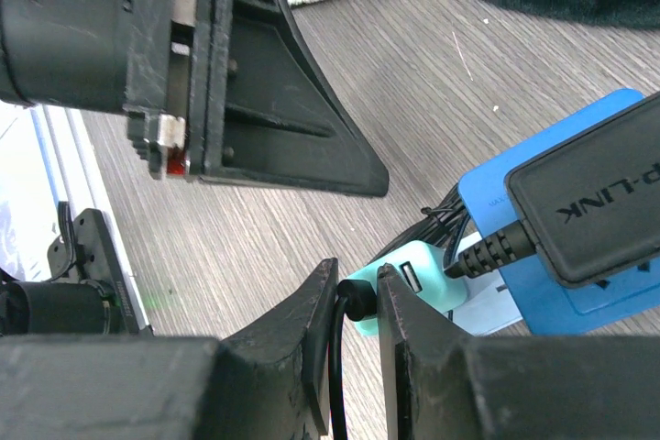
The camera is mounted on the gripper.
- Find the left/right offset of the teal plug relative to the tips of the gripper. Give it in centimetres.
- right 2.2 cm
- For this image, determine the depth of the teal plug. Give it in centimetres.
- 14.8 cm
